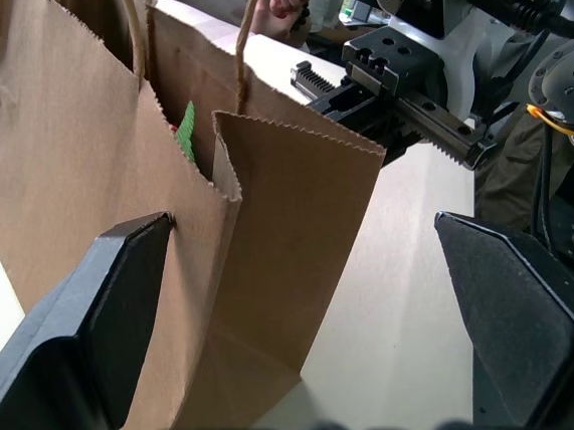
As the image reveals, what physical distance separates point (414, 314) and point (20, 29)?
0.27 metres

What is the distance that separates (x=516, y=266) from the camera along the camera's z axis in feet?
0.24

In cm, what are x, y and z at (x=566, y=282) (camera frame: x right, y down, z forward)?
(4.7, 1.1, 6.8)

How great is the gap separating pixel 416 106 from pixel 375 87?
0.067 feet

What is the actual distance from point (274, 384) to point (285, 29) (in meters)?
0.76

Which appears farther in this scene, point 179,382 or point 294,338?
point 294,338

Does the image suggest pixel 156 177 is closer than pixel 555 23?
Yes

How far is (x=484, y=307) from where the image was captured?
0.281 feet

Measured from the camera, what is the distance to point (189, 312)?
10.2 cm

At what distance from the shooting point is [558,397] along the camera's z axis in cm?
6.5

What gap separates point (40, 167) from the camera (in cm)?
17.3

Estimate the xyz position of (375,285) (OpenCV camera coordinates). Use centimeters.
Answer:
(6.0, 4.8, 27.5)

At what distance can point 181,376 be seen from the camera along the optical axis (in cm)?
10.7

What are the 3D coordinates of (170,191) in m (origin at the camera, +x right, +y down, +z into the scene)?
(-0.031, -0.006, 0.104)

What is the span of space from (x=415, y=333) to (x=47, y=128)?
22.9 cm

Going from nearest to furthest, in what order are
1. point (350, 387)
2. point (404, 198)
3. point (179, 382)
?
point (179, 382) → point (350, 387) → point (404, 198)

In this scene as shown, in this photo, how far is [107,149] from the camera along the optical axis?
131 millimetres

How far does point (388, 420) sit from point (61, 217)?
181mm

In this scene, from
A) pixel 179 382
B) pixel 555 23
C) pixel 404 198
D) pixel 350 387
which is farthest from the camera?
pixel 404 198

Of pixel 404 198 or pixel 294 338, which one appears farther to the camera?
pixel 404 198

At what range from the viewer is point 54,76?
0.504ft

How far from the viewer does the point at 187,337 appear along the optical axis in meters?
0.10

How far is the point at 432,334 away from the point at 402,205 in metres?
0.14
